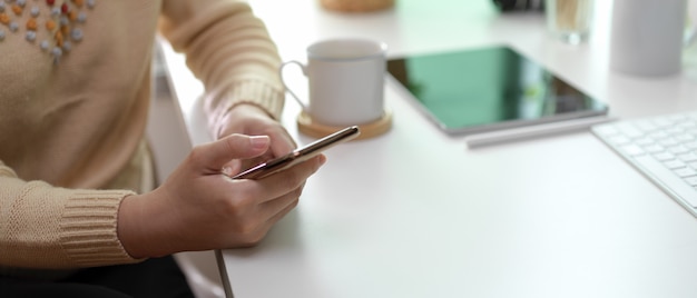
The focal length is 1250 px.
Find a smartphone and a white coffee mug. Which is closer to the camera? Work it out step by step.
Smartphone: at (298, 155), depth: about 106.0 cm
White coffee mug: at (343, 81), depth: about 129.4 cm
Comparison: 106.0 < 129.4
Closer: smartphone
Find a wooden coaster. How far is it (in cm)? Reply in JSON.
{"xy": [329, 129], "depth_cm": 130.8}
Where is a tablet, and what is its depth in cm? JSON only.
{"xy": [488, 90], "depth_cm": 141.7}
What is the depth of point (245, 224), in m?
1.076
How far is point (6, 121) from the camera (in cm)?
122.1
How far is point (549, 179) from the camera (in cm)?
119.5
